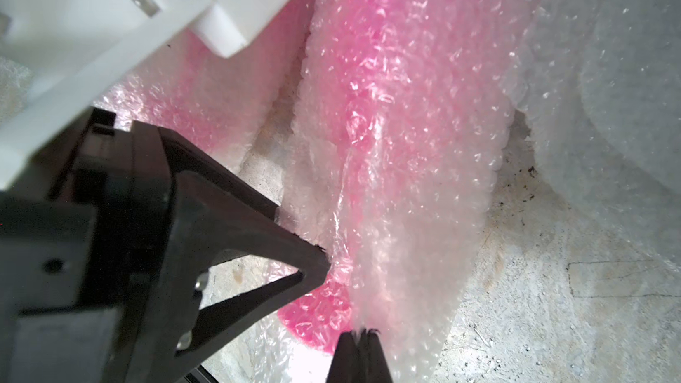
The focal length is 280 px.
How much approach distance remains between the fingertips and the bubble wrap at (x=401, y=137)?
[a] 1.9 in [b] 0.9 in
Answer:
a
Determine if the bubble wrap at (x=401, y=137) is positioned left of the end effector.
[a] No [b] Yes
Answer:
a
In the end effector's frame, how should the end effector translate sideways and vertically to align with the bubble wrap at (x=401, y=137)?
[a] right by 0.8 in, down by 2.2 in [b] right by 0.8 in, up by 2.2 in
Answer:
b
